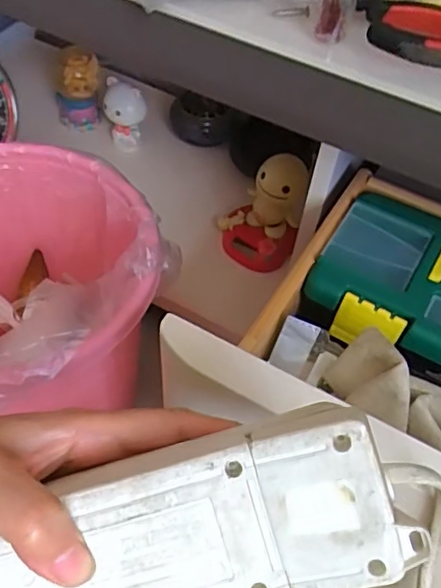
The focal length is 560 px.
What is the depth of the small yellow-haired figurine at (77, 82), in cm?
74.8
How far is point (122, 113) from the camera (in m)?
0.716
